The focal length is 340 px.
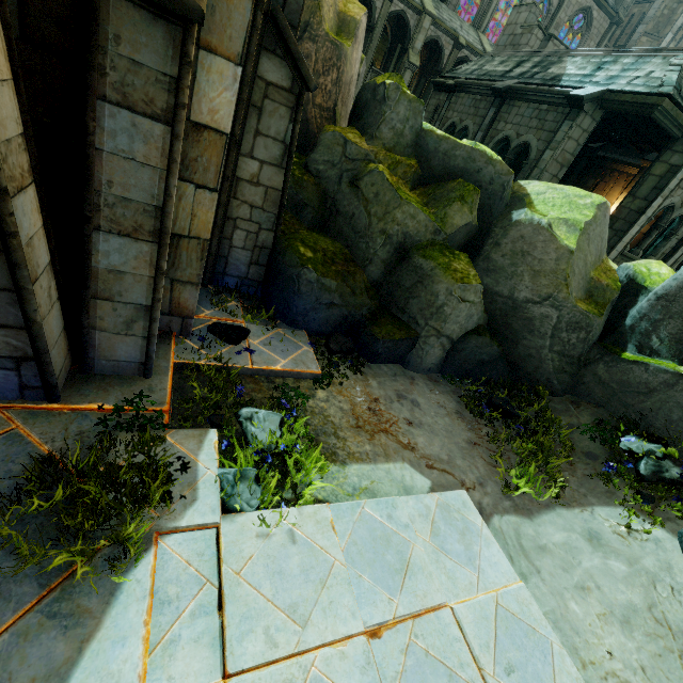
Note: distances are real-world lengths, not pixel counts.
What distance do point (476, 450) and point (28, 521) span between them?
564 centimetres

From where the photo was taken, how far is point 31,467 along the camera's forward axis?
9.41 feet

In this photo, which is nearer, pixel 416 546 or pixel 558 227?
pixel 416 546

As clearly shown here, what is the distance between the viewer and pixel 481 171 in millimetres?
6965

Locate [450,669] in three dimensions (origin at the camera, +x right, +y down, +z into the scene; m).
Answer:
(0.95, 2.86, 2.97)

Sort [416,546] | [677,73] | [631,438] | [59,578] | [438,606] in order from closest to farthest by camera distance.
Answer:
[59,578] < [438,606] < [416,546] < [631,438] < [677,73]

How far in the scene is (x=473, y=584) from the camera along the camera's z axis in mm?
3719

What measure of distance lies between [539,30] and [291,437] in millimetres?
19981

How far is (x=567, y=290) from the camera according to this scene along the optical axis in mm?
6332

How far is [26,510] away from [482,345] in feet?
22.8

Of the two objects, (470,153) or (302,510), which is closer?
(302,510)

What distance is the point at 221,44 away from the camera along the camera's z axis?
10.8 feet

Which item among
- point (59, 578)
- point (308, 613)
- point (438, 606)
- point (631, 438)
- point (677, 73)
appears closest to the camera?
point (59, 578)

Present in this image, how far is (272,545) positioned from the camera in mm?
3160

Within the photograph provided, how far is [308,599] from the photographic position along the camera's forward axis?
293 cm

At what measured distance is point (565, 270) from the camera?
646 centimetres

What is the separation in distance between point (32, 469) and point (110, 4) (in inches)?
143

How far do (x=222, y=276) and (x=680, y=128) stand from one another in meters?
13.5

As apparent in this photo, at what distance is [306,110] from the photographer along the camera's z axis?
7711 mm

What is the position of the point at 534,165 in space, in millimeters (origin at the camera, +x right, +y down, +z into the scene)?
(6685, -6092, 11852)

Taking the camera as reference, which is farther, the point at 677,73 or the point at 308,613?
the point at 677,73

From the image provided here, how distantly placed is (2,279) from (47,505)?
1818 millimetres

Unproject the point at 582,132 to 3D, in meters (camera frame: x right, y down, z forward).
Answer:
(7.81, -6.77, 11.08)
